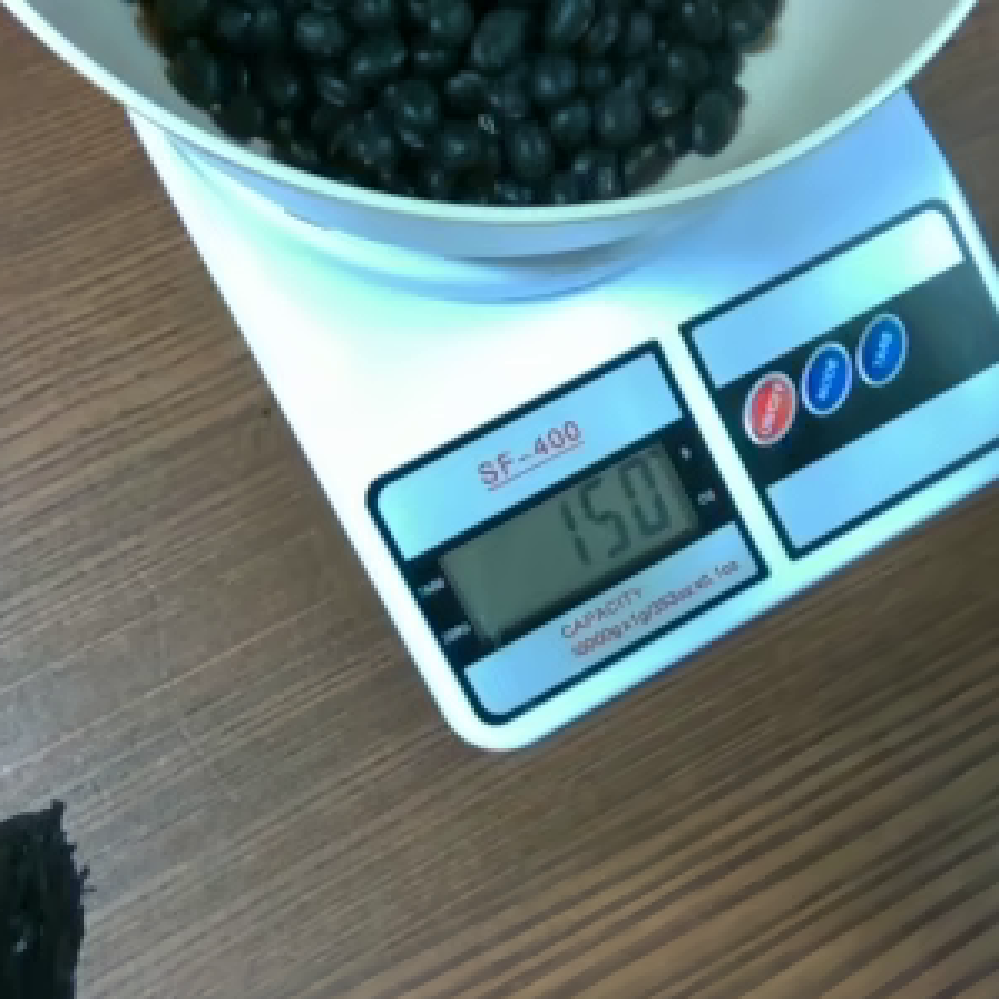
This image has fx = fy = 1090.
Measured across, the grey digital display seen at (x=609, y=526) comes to 0.019 m.
